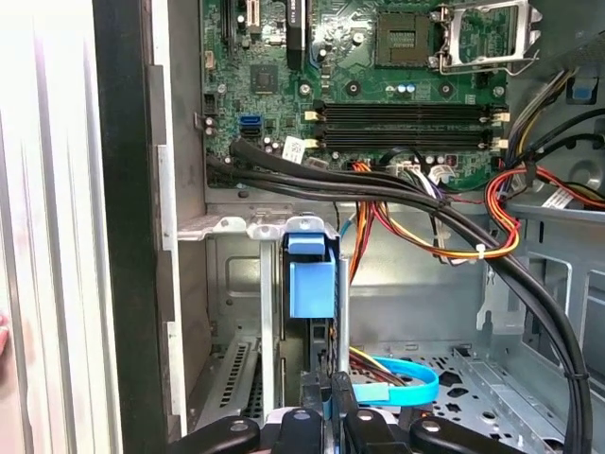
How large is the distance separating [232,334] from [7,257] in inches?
8.37

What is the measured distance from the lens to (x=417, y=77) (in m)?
0.300

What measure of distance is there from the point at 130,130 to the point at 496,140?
268mm

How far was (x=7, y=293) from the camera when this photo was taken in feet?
1.099

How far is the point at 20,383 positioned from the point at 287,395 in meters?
0.308

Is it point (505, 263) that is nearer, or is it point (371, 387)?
point (371, 387)

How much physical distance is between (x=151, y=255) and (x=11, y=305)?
27.9cm

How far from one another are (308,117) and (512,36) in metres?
0.168

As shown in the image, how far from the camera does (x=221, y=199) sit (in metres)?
0.314

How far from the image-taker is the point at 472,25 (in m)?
0.296

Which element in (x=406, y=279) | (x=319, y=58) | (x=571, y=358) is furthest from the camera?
(x=406, y=279)

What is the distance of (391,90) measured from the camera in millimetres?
301

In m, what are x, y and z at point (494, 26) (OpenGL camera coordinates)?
(0.154, 0.164, -0.296)

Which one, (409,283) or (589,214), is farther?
(409,283)

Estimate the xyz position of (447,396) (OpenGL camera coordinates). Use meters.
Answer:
(0.107, -0.123, -0.275)

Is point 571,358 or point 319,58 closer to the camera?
point 571,358

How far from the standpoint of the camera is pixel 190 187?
0.271 m

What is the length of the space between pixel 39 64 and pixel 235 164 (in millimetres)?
187

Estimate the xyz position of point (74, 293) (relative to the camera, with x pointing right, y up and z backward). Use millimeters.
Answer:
(-207, -57, -336)

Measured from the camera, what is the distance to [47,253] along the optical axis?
330 millimetres

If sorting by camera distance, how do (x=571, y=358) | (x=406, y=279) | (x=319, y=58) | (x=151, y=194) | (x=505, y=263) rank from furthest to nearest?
(x=406, y=279), (x=319, y=58), (x=505, y=263), (x=571, y=358), (x=151, y=194)

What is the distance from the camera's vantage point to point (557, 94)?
287mm

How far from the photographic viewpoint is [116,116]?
0.484 feet
